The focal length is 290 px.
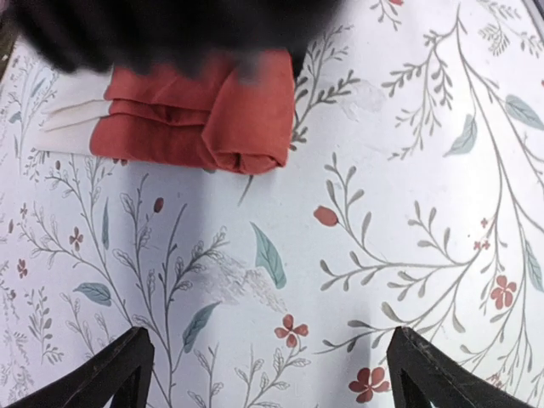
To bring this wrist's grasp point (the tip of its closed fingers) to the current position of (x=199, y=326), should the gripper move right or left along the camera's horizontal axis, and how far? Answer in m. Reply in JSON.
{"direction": "left", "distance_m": 0.035}

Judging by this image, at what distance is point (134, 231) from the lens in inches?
5.71

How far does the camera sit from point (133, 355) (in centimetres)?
7.9

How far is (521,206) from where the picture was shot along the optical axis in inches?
4.11

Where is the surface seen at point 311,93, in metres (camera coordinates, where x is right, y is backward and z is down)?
(0.020, -0.134, -0.052)

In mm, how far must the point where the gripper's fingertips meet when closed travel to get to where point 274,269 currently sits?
39

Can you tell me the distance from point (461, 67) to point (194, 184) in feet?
0.504

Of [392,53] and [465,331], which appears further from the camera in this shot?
[392,53]

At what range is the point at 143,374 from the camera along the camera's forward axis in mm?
84

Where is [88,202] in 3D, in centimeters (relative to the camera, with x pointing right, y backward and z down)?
(-11.2, -15.5, 0.2)

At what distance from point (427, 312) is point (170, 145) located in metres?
0.149

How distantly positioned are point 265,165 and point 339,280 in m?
0.058

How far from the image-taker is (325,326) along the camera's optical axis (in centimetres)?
11.9

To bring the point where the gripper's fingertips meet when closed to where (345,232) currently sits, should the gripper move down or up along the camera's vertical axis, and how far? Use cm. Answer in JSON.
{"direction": "up", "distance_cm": 3.8}

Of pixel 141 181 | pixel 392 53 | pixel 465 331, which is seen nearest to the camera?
pixel 465 331

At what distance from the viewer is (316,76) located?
0.441 ft

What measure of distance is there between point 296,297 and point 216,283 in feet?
0.125

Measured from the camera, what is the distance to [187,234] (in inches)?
5.43

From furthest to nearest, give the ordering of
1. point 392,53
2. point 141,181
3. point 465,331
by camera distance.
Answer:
point 141,181
point 392,53
point 465,331

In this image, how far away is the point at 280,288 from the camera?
0.125 metres

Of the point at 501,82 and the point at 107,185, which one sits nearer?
the point at 501,82

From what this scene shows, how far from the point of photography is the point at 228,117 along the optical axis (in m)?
0.107

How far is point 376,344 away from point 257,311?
57mm

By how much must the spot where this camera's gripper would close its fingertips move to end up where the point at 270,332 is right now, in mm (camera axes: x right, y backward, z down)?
(0, -30, 9)

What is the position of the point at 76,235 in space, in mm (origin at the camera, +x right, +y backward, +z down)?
(-123, -155, 22)

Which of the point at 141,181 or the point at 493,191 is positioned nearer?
the point at 493,191

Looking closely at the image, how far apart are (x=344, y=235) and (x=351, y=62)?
0.283 feet
